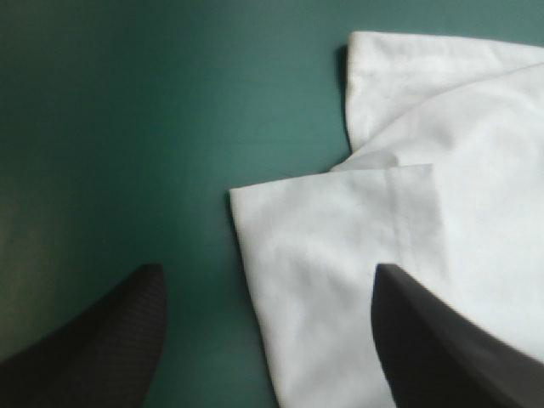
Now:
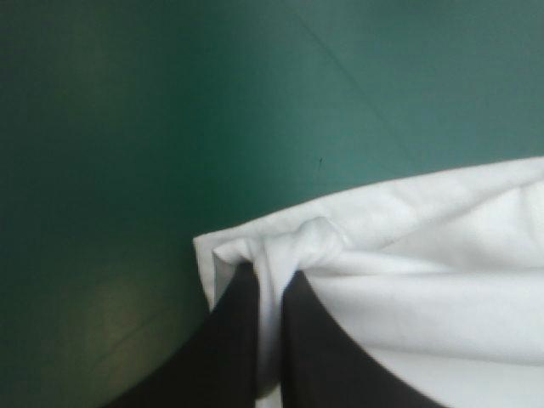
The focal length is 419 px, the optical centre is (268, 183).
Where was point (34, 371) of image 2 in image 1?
[156, 212]
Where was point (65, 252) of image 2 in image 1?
[210, 115]
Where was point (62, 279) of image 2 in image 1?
[202, 137]
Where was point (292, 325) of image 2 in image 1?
on the gripper
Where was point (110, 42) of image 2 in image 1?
out of view
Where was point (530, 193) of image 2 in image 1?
out of view
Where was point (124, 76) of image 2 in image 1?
out of view
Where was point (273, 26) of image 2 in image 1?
out of view
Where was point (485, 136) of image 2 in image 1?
out of view
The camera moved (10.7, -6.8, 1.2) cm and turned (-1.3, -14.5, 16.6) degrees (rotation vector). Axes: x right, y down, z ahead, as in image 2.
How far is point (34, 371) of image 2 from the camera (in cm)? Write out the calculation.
In image 1: (156, 212)
Lens distortion: small
With the camera's turn undone = (156, 212) rotated by (1.3, 14.5, -16.6) degrees = (274, 217)
Parallax in x = 274 - 34 = 240 px
Pixels from centre = 274 - 268 = 6 px
Depth = (focal length * move right - pixels from centre * move ahead) / parallax = (419 * 10.7 - 6 * 1.2) / 240 = (4483.3 - 7.2) / 240 = 4476.1 / 240 = 18.7 cm
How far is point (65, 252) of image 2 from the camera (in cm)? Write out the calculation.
In image 1: (210, 115)
Lens distortion: small
With the camera's turn undone = (210, 115) rotated by (1.3, 14.5, -16.6) degrees = (297, 110)
Parallax in x = 297 - 65 = 232 px
Pixels from centre = 297 - 268 = 29 px
Depth = (focal length * move right - pixels from centre * move ahead) / parallax = (419 * 10.7 - 29 * 1.2) / 232 = (4483.3 - 34.8) / 232 = 4448.5 / 232 = 19.2 cm
